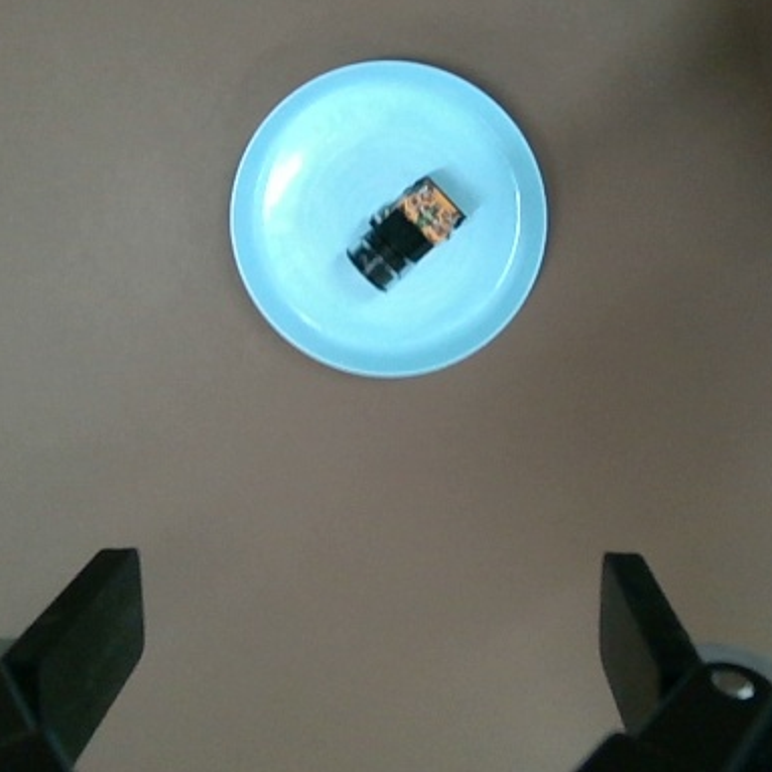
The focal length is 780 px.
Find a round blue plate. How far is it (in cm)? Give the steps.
Position in the image: (371, 127)
Edges: (230, 218), (545, 218)
Apparent span = 545 - 230 = 315 px
True span ~ 18.5 cm
Distance from the camera = focal length * true span / apparent span = 780 * 18.5 / 315 = 45.8 cm
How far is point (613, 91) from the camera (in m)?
0.46
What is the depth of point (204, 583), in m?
0.53
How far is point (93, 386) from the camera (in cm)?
49.5
